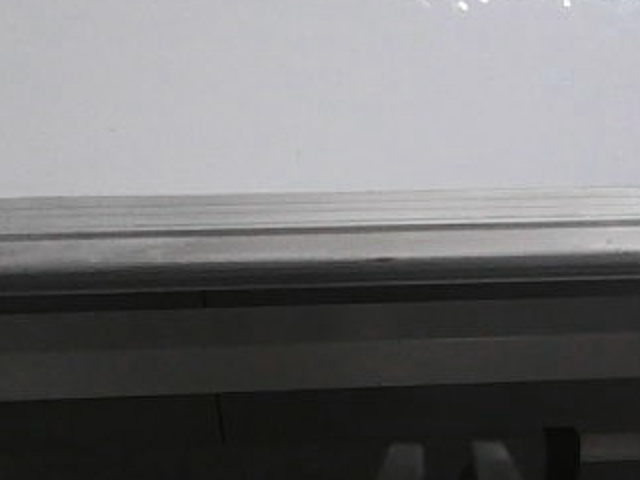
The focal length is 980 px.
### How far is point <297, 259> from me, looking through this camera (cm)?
23.5 centimeters.

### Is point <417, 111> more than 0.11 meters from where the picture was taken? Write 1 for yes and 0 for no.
1

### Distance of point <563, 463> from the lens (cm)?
Close to 34.1 centimeters.

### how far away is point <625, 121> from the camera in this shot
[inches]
Its depth is about 9.5 inches.

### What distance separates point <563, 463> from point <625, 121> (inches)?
5.8 inches

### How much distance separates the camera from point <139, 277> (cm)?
Around 23.7 centimeters.

